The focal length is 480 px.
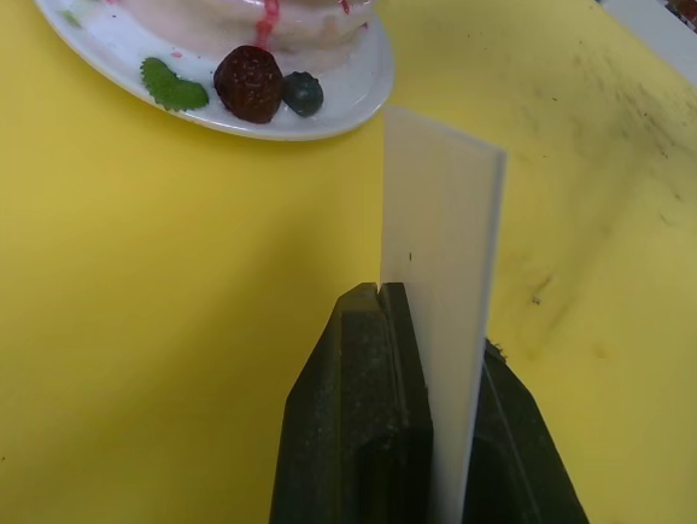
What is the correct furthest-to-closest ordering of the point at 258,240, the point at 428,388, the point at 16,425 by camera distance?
1. the point at 258,240
2. the point at 16,425
3. the point at 428,388

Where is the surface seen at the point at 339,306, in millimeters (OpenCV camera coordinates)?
(-1, 8, 83)

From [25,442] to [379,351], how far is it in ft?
0.230

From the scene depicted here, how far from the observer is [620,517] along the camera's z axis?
13.4 centimetres

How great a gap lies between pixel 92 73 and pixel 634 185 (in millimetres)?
245

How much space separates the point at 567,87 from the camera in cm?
26.8

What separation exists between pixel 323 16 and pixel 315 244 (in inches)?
2.62

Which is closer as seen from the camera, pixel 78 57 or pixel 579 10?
pixel 78 57

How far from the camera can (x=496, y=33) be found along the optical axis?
0.265 metres

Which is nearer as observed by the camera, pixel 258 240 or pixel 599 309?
pixel 258 240

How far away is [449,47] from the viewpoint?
0.232 m

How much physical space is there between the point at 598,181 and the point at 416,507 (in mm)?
212

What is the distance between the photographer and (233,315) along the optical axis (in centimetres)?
11.5

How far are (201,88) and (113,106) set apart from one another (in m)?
0.026

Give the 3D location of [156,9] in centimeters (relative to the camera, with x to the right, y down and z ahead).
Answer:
(-5.2, -6.8, 12.7)

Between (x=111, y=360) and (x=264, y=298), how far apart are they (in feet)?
0.121

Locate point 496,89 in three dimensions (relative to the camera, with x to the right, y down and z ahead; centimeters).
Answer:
(7.2, -8.4, 23.1)

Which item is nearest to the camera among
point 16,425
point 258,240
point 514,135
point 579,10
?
point 16,425

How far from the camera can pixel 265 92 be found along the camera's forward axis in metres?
0.132

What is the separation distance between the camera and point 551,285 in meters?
0.171

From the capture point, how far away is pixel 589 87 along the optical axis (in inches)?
11.03

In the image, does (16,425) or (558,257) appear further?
(558,257)

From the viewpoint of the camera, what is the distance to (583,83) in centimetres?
28.0
